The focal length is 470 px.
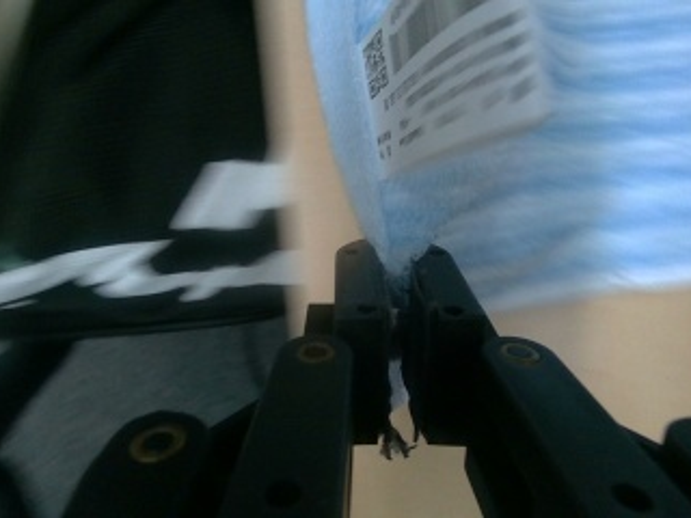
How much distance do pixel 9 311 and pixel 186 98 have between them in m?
0.13

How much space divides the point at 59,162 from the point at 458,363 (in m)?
0.20

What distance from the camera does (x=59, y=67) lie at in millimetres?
194

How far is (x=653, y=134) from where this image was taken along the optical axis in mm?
186

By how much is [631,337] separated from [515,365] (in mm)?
164

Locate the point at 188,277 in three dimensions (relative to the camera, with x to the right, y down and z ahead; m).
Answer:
(-0.072, 0.008, 0.216)

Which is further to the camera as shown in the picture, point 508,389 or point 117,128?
point 117,128

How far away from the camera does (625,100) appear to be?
0.18 metres

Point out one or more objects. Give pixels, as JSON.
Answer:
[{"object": "white barcode label", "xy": [452, 74]}]

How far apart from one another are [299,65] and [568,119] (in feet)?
0.35

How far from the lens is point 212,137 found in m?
0.20

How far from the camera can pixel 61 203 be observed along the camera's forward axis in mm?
203

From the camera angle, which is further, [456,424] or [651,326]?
[651,326]

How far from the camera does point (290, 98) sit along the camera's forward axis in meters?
0.18

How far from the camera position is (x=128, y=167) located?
20.2 centimetres

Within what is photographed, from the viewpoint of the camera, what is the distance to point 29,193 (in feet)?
0.66

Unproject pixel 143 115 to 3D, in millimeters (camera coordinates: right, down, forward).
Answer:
(-86, -61, 199)
